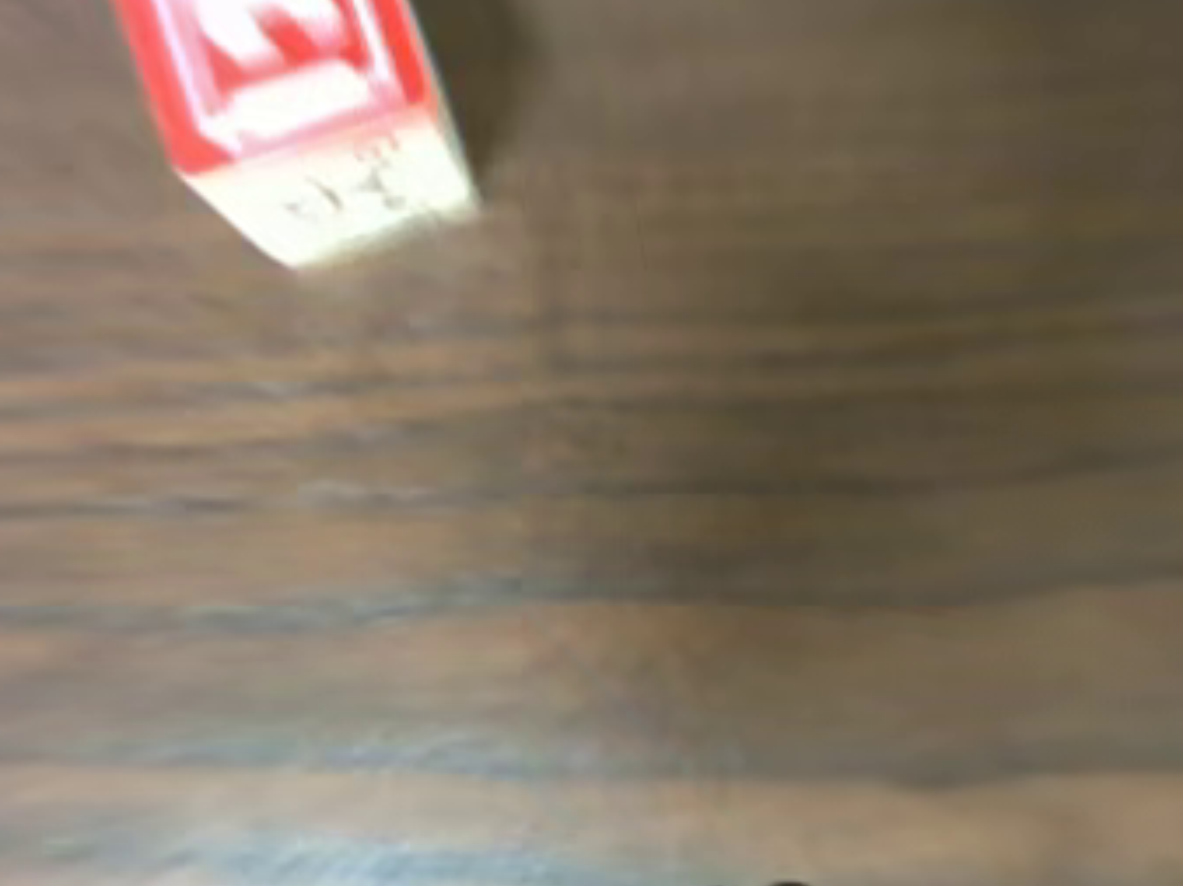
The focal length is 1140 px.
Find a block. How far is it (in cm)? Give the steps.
Position in the image: (274, 36)
Edges: (155, 122), (419, 31)
Apparent span = sqrt((419 - 155)^2 + (122 - 31)^2) = 279 px
True span: about 3.1 cm
Depth = focal length * true span / apparent span = 1140 * 3.1 / 279 = 12.7 cm
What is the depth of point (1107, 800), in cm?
16.2
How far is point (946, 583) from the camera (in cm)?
16.1
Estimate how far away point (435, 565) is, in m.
0.157
